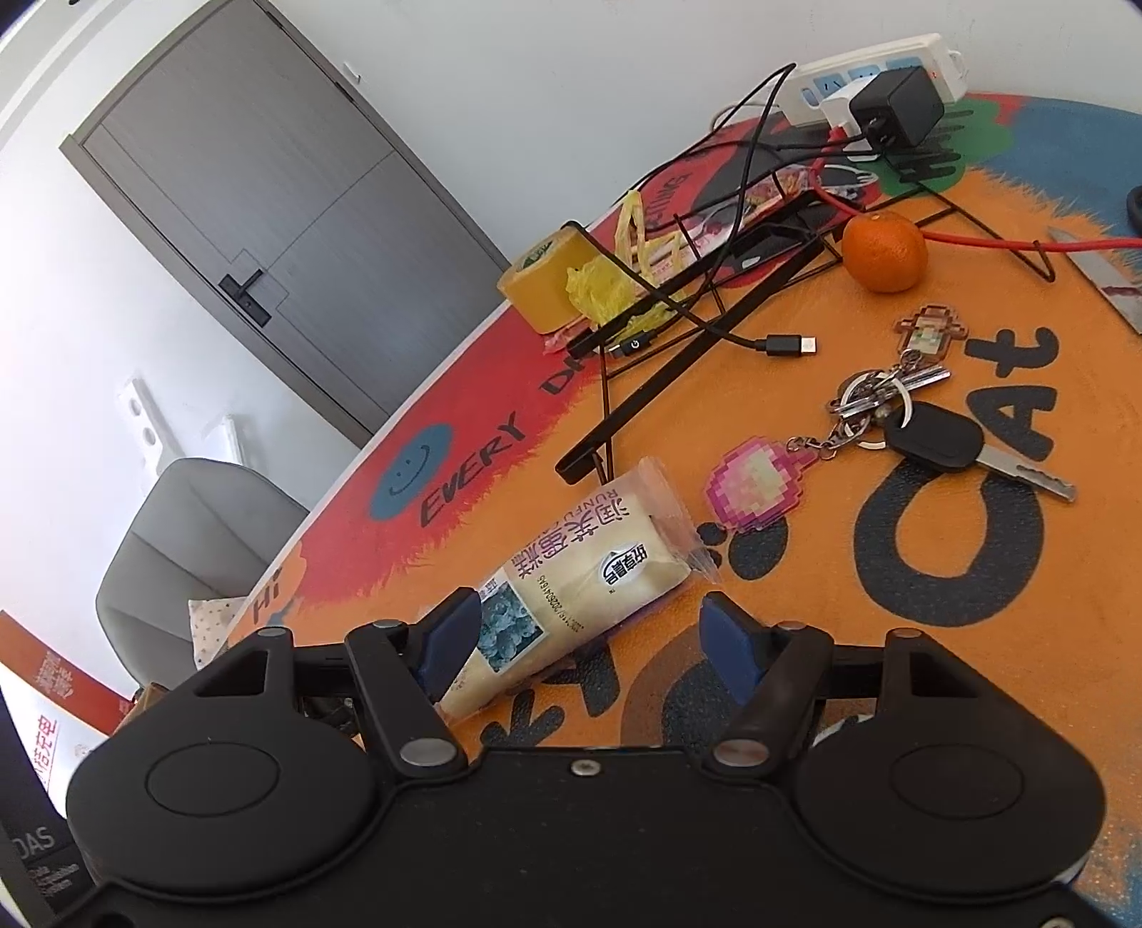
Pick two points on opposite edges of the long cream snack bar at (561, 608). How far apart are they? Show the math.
Actual size: about 4.3 cm
Edge pixels: (523, 547), (584, 645)
Size in the image = sqrt((584 - 523)^2 + (645 - 547)^2) = 115 px
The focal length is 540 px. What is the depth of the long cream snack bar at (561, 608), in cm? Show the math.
Depth = focal length * actual size / size in the image = 540 * 4.3 / 115 = 20.2 cm
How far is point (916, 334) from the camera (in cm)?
18.9
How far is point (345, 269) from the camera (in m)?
1.595
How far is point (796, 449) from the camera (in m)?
0.195
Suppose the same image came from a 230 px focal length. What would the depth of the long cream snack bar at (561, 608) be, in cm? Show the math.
Depth = focal length * actual size / size in the image = 230 * 4.3 / 115 = 8.6 cm
